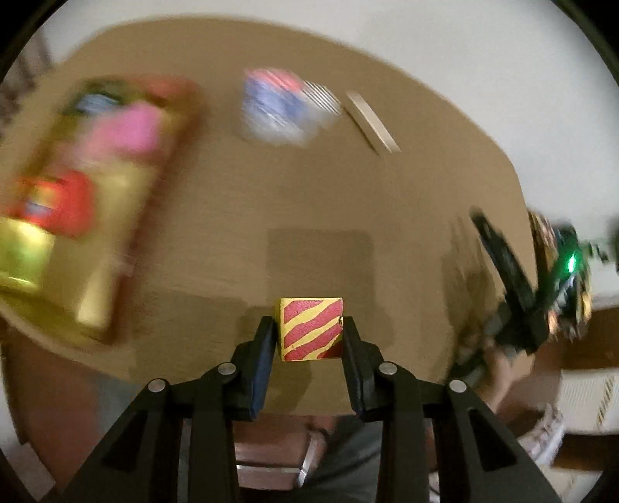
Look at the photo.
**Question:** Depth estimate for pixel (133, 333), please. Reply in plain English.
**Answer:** Approximately 15.0 cm.

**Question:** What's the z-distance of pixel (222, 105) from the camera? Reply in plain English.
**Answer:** Around 21.0 cm.

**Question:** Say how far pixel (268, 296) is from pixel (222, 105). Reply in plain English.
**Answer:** ~21.2 cm

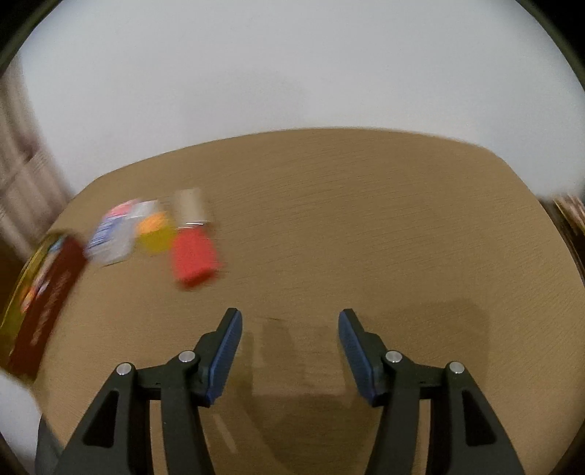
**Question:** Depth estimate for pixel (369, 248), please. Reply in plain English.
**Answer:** Approximately 18.5 cm.

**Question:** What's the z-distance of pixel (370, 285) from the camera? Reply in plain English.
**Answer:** Around 16.3 cm.

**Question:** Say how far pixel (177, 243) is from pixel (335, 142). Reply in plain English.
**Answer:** ~27.0 cm

